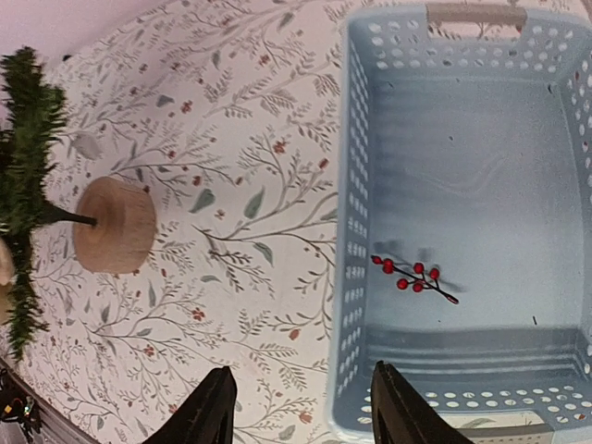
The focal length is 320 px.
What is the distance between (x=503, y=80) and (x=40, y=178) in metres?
0.400

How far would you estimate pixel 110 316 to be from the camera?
338 mm

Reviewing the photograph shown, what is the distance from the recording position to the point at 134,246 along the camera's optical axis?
30.3 centimetres

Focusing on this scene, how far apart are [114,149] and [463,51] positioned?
16.94 inches

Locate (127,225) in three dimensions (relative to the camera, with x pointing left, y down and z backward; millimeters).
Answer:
(173, 5, -289)

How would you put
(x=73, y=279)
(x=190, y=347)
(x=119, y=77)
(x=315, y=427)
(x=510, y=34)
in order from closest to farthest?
(x=510, y=34) → (x=315, y=427) → (x=190, y=347) → (x=73, y=279) → (x=119, y=77)

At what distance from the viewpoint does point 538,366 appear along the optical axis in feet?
0.604

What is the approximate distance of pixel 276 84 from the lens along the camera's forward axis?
0.308 m

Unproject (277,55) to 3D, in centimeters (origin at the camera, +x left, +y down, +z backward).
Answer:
(2.2, -18.1, -31.4)

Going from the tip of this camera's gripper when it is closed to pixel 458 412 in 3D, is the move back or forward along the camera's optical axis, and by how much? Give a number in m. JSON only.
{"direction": "forward", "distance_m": 0.066}

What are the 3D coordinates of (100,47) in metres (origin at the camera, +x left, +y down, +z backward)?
(0.382, -0.334, -0.465)

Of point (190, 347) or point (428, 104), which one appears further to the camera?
point (190, 347)

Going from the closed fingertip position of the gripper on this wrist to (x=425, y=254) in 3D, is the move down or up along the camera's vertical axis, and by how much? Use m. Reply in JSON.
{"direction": "up", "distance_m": 0.025}

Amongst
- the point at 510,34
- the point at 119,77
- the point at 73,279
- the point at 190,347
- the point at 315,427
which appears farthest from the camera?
the point at 119,77

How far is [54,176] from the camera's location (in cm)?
43.9

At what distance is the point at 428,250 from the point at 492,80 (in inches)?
6.64

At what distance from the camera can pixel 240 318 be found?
27.9 centimetres

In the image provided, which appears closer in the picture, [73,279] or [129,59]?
[73,279]

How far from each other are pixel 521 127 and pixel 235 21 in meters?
0.350

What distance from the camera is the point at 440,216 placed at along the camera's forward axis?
0.764ft

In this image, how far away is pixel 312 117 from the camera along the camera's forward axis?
287 mm

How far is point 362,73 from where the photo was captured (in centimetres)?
23.5

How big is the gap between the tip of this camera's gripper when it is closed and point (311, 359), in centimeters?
17.2

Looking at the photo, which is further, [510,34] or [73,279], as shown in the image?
[73,279]

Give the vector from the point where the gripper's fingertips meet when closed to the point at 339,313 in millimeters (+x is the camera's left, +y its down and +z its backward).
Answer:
(-22, -1, -75)

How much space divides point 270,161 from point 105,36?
49.8cm

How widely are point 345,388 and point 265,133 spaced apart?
23.5 cm
